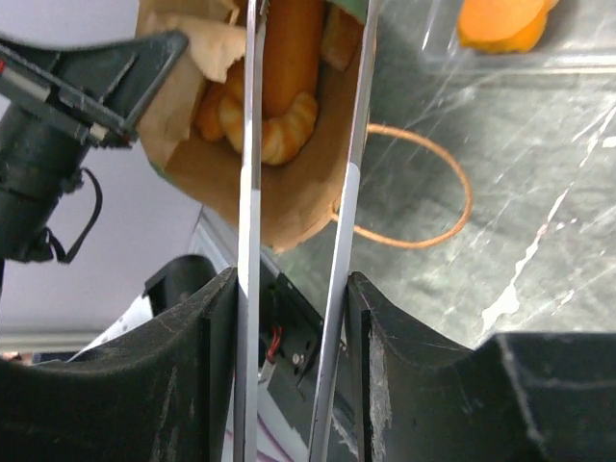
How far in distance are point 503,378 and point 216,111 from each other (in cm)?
43.5

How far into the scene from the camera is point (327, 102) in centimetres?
48.1

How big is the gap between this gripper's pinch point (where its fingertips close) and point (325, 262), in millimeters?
318

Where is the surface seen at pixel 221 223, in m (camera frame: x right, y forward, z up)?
(-0.139, 0.678, 0.012)

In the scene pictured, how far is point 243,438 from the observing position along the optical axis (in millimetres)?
113

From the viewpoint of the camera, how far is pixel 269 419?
1.635ft

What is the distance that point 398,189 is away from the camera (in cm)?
39.6

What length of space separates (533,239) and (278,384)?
1.076 ft

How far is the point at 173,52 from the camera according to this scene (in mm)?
302

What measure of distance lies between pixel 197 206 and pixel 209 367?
2.205 feet

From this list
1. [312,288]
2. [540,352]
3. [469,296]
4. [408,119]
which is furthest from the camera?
[312,288]

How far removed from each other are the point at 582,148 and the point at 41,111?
358mm

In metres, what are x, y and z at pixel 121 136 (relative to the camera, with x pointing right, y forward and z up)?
(-0.132, 0.296, 0.067)

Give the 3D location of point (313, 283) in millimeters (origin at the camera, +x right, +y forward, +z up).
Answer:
(6, 477, -60)

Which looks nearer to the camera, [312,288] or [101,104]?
[101,104]

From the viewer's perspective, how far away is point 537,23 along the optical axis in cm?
28.7

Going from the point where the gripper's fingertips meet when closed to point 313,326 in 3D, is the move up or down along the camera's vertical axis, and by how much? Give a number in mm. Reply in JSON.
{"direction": "down", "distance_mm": 86}

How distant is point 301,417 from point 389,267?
19.6 cm

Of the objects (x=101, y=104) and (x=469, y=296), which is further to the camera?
(x=469, y=296)

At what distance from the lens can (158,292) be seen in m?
0.442

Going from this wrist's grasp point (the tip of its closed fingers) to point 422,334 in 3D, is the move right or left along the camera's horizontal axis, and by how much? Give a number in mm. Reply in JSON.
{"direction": "right", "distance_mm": 28}

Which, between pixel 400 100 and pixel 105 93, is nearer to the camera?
pixel 105 93

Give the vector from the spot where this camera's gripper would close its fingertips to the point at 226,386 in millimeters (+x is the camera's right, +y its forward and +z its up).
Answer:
(-18, -34, -25)

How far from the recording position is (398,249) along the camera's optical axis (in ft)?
1.267

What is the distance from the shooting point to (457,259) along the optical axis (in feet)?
1.103

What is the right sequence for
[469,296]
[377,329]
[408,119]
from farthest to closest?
1. [408,119]
2. [469,296]
3. [377,329]

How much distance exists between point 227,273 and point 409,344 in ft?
0.247
